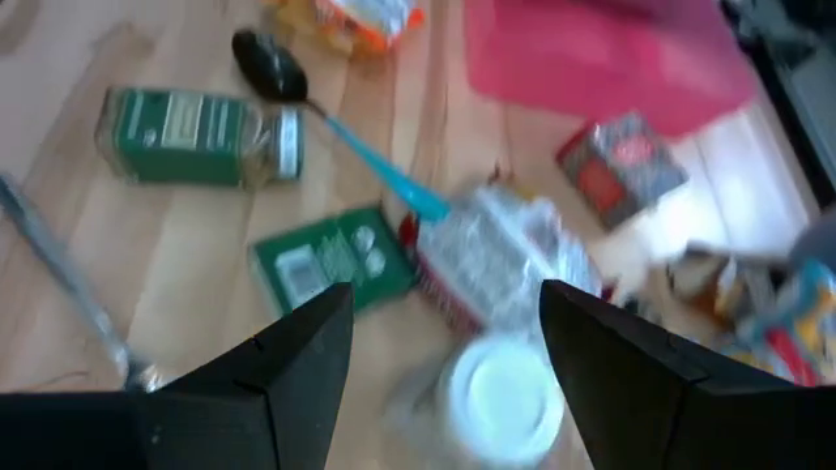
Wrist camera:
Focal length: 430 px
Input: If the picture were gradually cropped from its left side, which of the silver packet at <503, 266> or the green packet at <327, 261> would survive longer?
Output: the silver packet
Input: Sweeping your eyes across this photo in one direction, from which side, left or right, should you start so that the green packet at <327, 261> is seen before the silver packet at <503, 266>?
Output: left
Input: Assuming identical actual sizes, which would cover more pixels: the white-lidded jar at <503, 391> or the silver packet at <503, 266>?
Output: the white-lidded jar
